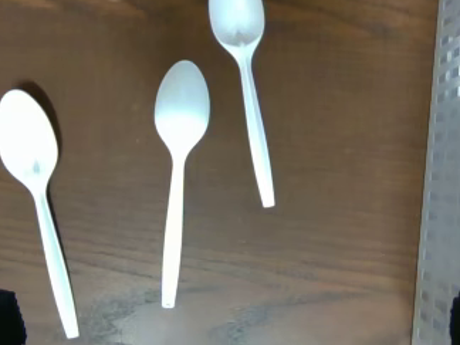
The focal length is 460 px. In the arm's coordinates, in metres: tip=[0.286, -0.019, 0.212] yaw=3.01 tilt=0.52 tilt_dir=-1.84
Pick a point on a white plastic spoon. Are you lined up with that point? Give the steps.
White plastic spoon: pixel (181, 104)
Where the gripper would land: (202, 221)
Error right in the picture ≈ -0.017 m
Error up in the picture ≈ 0.080 m
Picture right, in the arm's axes = (cos(yaw), sin(yaw)) = (cos(3.01), sin(3.01)) = (-0.991, 0.131)
Picture up, in the arm's axes = (-sin(yaw), cos(yaw)) = (-0.131, -0.991)
Move = error right * picture right + error up * picture up = -0.017 * (-0.991, 0.131) + 0.080 * (-0.131, -0.991) = (0.006, -0.082) m
Goal = tip + move = (0.286, -0.019) + (0.006, -0.082) = (0.292, -0.101) m
Distance to move = sqrt(0.006^2 + (-0.082)^2) = 0.082 m
Lined up (within 0.02 m)? 0.082 >= 0.02, so no
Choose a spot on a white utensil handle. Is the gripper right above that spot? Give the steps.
White utensil handle: pixel (58, 271)
Where the gripper would land: (202, 221)
Error right in the picture ≈ -0.096 m
Error up in the picture ≈ -0.034 m
Picture right, in the arm's axes = (cos(yaw), sin(yaw)) = (cos(3.01), sin(3.01)) = (-0.991, 0.131)
Picture up, in the arm's axes = (-sin(yaw), cos(yaw)) = (-0.131, -0.991)
Move = error right * picture right + error up * picture up = -0.096 * (-0.991, 0.131) + (-0.034) * (-0.131, -0.991) = (0.100, 0.021) m
Goal = tip + move = (0.286, -0.019) + (0.100, 0.021) = (0.386, 0.002) m
Distance to move = sqrt(0.100^2 + 0.021^2) = 0.102 m
Lined up (within 0.02 m)? 0.102 >= 0.02, so no
